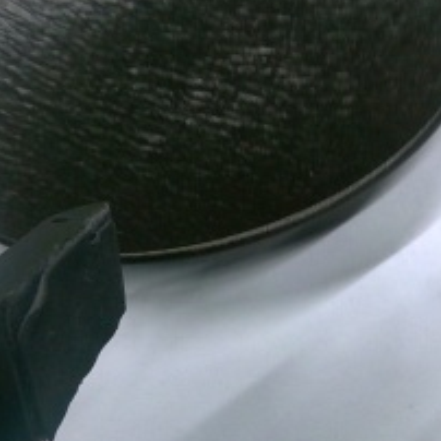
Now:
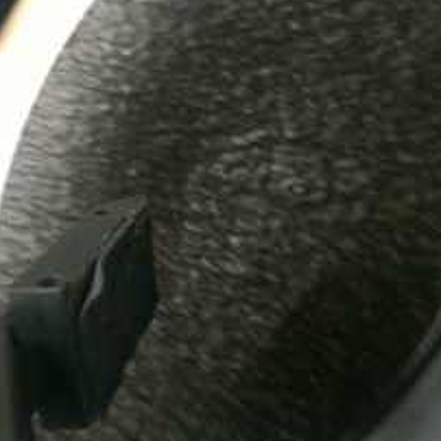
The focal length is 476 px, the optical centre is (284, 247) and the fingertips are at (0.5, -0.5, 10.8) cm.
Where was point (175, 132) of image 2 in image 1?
[182, 33]
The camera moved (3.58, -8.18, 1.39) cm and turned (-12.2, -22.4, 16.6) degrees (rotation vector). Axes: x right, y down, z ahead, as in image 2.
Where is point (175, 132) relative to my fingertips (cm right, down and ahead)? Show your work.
In image 1: (182, 33)
Lens distortion: small
With the camera's turn undone = (182, 33) rotated by (12.2, 22.4, -16.6) degrees = (290, -77)
Disparity in y = -77 − 132 = -209 px
Pixels from centre = -77 − 247 = -324 px
Depth = (focal length × move down − pixels from centre × move ahead) ÷ disparity = (476 × (-8.18) − (-324) × 1.39) ÷ (-209) = (-3893.68 − (-450.36)) ÷ (-209) = -3443.32 ÷ (-209) = 16.5 cm
Right of the camera = (x − centre x) × depth ÷ focal length = (175 − 284) × 16.5 ÷ 476 = -3.8 cm
Down from the camera = (y − centre y) × depth ÷ focal length = (132 − 247) × 16.5 ÷ 476 = -4.0 cm
From the fingertips = (right, down, depth) − fingertips = (-3.8, -4.0, 16.5) − (0.5, -0.5, 10.8) = (-4.3, -3.5, 5.7) cm
Would the fingertips close on that exact spot? no
